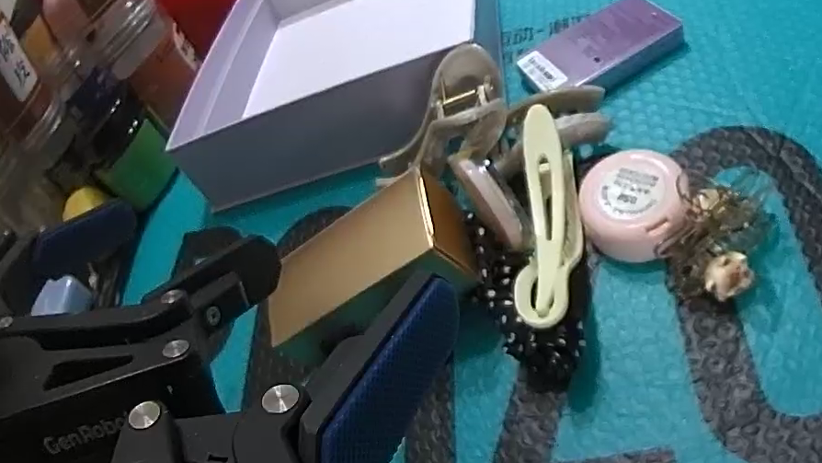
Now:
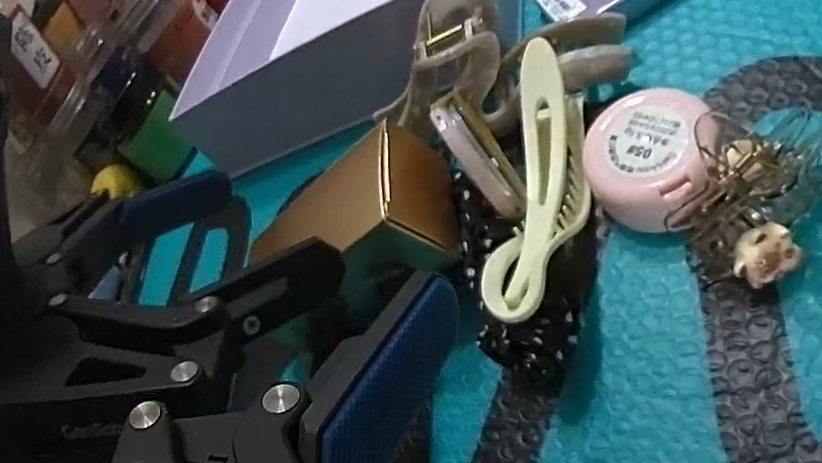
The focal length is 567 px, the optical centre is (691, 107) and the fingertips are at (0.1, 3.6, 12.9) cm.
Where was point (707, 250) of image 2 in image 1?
[681, 275]
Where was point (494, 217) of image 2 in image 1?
[506, 250]
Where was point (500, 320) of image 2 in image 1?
[529, 327]
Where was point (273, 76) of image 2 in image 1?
[281, 119]
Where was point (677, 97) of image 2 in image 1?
[652, 156]
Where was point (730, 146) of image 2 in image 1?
[699, 194]
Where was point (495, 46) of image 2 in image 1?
[503, 110]
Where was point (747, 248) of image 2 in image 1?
[715, 270]
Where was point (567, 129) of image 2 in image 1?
[564, 180]
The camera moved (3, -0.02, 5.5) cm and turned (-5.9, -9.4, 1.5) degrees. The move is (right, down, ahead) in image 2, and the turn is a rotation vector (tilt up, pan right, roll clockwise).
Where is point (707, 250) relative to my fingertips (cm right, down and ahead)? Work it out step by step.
In image 1: (681, 275)
Lens distortion: small
With the camera's turn undone = (681, 275) rotated by (5.9, 9.4, -1.5) degrees = (777, 214)
Shift in x = 777 − 707 = 70 px
Pixels from centre = 777 − 691 = 86 px
Depth = (focal length × move right − pixels from centre × move ahead) ÷ shift = (567 × 3 − 86 × 5.5) ÷ 70 = (1701 − 473) ÷ 70 = 1228 ÷ 70 = 17.5 cm
Right of the camera = (x − centre x) × depth ÷ focal length = (707 − 691) × 17.5 ÷ 567 = 0.5 cm
Down from the camera = (y − centre y) × depth ÷ focal length = (250 − 107) × 17.5 ÷ 567 = 4.4 cm
Offset = (right, down, depth) − fingertips = (0.5, 4.4, 17.5) − (0.1, 3.6, 12.9) = (0.4, 0.8, 4.6) cm
Would closing now pinch that exact spot? no
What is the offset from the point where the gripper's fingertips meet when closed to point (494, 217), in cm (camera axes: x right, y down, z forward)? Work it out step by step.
In image 1: (506, 250)
Lens distortion: small
With the camera's turn undone = (506, 250) rotated by (5.9, 9.4, -1.5) degrees = (610, 188)
Shift in x = 610 − 494 = 116 px
Pixels from centre = 610 − 691 = -81 px
Depth = (focal length × move right − pixels from centre × move ahead) ÷ shift = (567 × 3 − (-81) × 5.5) ÷ 116 = (1701 − (-445.5)) ÷ 116 = 2146.5 ÷ 116 = 18.5 cm
Right of the camera ≈ -6.8 cm
Down from the camera ≈ 3.8 cm
Offset = (right, down, depth) − fingertips = (-6.8, 3.8, 18.5) − (0.1, 3.6, 12.9) = (-6.9, 0.2, 5.6) cm
Would closing now pinch that exact spot? no
